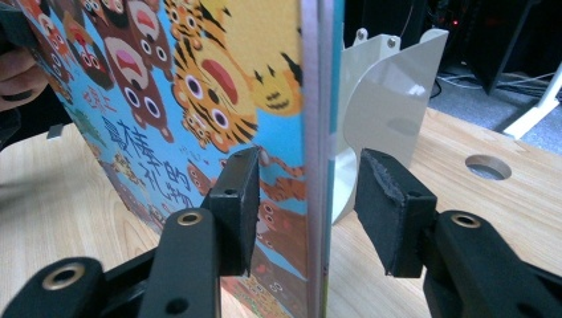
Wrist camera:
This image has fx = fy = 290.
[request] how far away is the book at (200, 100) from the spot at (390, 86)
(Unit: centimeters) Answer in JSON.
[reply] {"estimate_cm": 18.4}
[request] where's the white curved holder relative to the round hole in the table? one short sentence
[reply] The white holder is to the left of the round hole.
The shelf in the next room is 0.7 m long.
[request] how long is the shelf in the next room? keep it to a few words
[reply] 0.7 m
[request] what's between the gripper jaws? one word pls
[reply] Book
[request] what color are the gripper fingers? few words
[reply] Black
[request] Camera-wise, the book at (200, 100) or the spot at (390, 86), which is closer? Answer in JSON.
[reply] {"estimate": "book"}
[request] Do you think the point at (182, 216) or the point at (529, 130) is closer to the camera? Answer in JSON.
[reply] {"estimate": "point at (182, 216)"}
